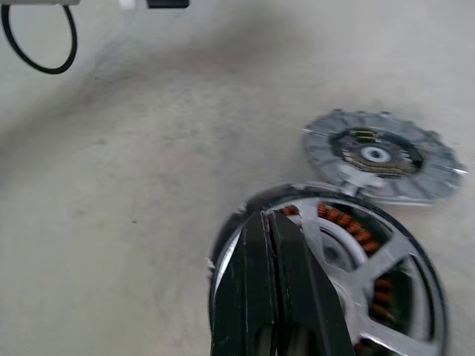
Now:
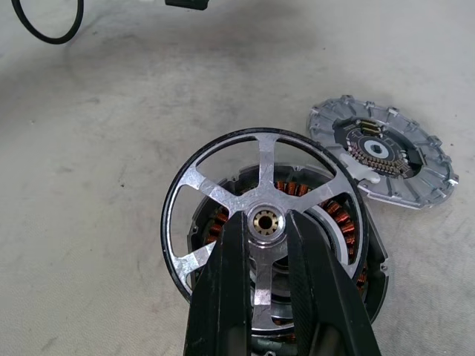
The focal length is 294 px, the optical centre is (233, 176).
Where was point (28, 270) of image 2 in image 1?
[52, 315]
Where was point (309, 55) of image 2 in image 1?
[301, 74]
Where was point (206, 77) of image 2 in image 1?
[204, 106]
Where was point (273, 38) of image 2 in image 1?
[264, 62]
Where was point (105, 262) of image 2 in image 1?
[125, 299]
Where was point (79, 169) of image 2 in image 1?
[91, 210]
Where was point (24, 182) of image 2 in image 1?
[41, 228]
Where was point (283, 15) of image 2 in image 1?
[271, 38]
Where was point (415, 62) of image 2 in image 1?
[406, 67]
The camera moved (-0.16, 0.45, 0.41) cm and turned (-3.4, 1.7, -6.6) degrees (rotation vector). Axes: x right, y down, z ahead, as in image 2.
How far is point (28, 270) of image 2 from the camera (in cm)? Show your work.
Match in image 1: (52, 315)
Lens distortion: small
Corrected for the turn = (52, 315) rotated by (3.4, -1.7, 6.6) degrees = (30, 275)
Parallax in y = 275 - 270 = 5 px, too small to triangulate
Depth by eye ≈ 15.8 cm
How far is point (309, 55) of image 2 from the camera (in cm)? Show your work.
Match in image 1: (301, 74)
Lens distortion: small
Corrected for the turn = (301, 74) rotated by (3.4, -1.7, 6.6) degrees = (306, 63)
Parallax in y = 63 - 55 = 8 px, too small to triangulate
Depth by eye ≈ 24.4 cm
